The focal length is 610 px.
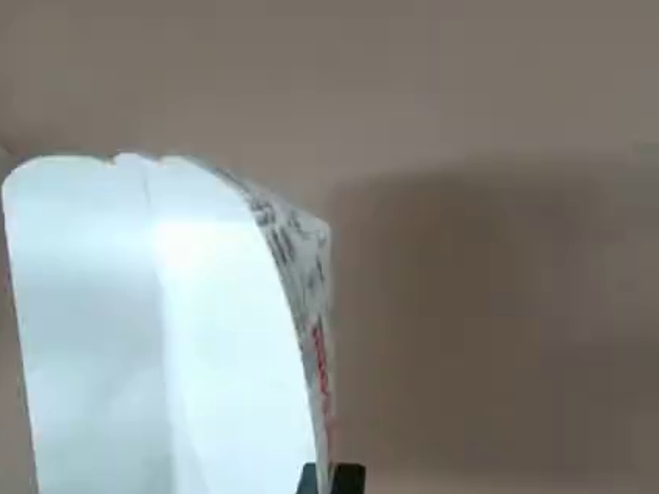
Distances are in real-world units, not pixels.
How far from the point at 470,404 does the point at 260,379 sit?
0.15 meters

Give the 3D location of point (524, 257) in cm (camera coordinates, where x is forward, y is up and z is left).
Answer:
(28.7, -0.5, -9.4)

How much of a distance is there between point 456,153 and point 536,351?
0.10 metres

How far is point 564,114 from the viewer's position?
27.8 cm

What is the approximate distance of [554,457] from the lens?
28.7cm

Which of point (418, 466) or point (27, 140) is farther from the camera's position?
point (27, 140)

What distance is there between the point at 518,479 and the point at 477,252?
11.8 cm

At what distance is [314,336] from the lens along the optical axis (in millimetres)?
139

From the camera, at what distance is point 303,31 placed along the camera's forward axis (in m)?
0.31

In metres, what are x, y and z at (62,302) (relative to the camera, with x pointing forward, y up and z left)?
(0.189, -0.017, 0.082)

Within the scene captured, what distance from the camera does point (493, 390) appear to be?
29.4cm

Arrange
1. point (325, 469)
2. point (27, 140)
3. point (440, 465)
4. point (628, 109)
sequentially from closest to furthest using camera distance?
point (325, 469)
point (628, 109)
point (440, 465)
point (27, 140)

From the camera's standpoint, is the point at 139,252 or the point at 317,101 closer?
the point at 139,252

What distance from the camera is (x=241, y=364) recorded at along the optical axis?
0.18 meters

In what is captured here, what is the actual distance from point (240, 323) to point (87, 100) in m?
0.22

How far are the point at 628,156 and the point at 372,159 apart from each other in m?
0.12

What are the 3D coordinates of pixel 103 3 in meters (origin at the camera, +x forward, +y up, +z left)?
(0.342, 0.129, 0.120)

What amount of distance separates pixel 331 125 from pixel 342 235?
55 mm

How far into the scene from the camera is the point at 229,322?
0.603 feet

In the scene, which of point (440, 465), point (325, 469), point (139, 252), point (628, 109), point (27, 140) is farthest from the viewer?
point (27, 140)

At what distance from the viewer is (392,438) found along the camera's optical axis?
1.016ft

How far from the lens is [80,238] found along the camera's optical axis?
186mm

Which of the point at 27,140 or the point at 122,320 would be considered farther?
the point at 27,140
